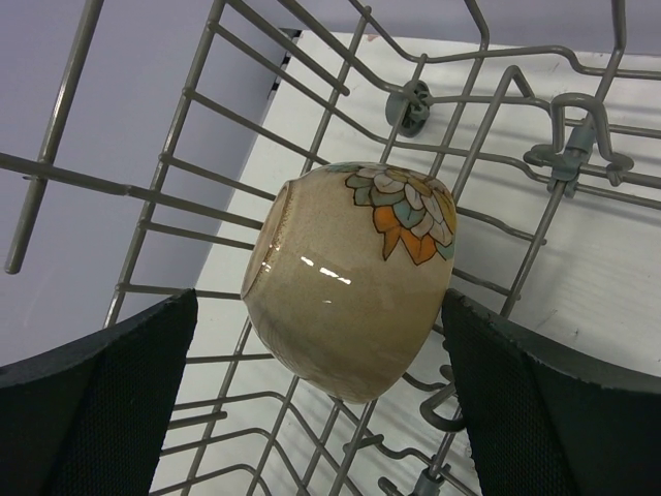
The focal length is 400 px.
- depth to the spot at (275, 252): 13.2 cm.
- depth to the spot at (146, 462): 10.4 cm.
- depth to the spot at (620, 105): 21.2 cm.
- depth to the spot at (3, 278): 33.8 cm.
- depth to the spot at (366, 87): 32.6 cm.
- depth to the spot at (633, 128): 19.9 cm.
